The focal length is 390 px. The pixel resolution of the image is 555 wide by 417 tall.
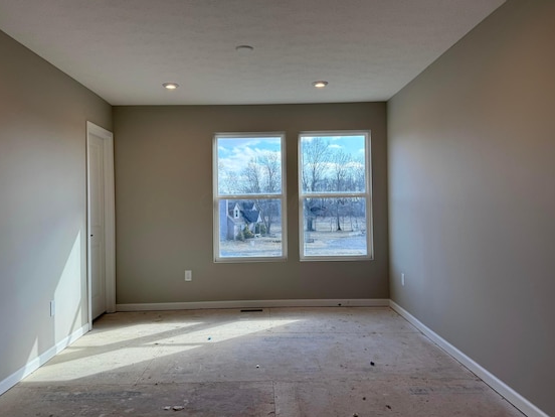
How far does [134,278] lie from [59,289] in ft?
4.29

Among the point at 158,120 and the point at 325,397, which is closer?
the point at 325,397

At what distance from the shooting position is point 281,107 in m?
4.67

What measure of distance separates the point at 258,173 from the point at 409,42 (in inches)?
91.7

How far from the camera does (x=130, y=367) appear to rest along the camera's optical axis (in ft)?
9.87

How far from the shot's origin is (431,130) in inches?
138

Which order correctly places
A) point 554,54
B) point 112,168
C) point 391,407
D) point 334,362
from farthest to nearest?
point 112,168
point 334,362
point 391,407
point 554,54

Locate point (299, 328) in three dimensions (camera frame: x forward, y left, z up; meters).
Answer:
(3.89, -0.21, -1.20)

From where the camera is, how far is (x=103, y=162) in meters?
4.45

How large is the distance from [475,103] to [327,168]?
2.15 meters

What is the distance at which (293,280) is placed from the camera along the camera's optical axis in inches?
186

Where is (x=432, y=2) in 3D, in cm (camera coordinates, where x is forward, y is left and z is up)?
(235, -94, 125)

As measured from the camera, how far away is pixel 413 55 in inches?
127

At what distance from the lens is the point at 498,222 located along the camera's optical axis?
8.40ft

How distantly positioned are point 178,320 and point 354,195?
2.52 meters

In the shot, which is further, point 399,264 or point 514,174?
point 399,264

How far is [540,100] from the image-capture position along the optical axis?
217 cm

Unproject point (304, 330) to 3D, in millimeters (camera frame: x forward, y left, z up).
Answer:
(3823, -258, -1199)

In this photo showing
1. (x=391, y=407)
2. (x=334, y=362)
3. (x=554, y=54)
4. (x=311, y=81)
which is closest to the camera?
(x=554, y=54)

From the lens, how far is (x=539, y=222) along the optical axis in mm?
2198

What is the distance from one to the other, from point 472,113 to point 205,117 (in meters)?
2.93

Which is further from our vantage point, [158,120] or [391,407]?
[158,120]

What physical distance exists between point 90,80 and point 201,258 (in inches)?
89.6
